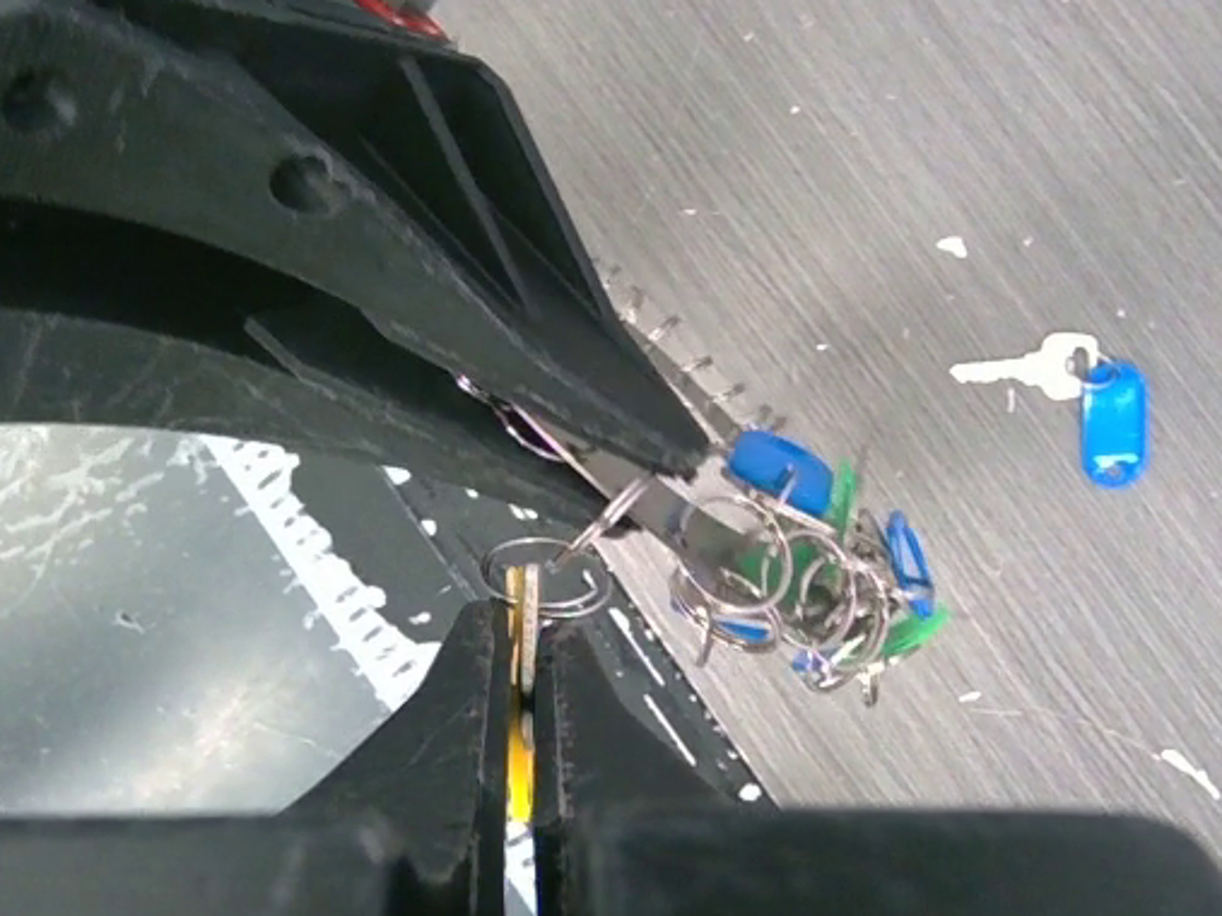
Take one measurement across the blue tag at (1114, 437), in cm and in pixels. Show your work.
True span ~ 5.0 cm
Opposite edges: (1114, 360), (1114, 488)
Span in the image = 488 - 360 = 128 px
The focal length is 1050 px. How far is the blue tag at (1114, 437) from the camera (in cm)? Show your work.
Depth = focal length * true span / span in the image = 1050 * 5.0 / 128 = 41.0 cm
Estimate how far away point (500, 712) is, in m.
0.101
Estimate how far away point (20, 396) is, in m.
0.135
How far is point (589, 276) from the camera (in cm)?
18.2
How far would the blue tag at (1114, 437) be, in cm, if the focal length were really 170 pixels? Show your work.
Depth = focal length * true span / span in the image = 170 * 5.0 / 128 = 6.6 cm
